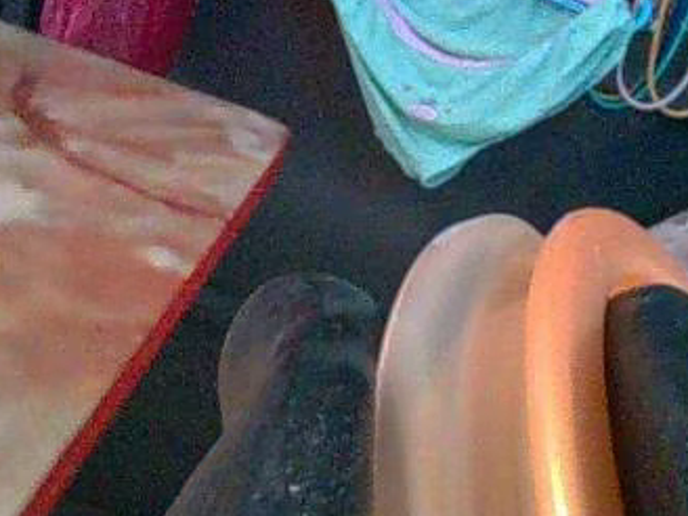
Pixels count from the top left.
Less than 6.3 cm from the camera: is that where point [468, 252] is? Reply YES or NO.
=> NO.
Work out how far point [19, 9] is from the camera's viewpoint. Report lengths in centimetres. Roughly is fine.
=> 75 cm.
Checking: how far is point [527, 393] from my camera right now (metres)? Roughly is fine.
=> 0.08 m.
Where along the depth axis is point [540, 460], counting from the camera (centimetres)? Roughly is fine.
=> 7 cm.
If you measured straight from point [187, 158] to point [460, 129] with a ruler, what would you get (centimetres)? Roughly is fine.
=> 25 cm.
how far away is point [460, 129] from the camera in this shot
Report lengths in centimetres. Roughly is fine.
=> 65 cm.
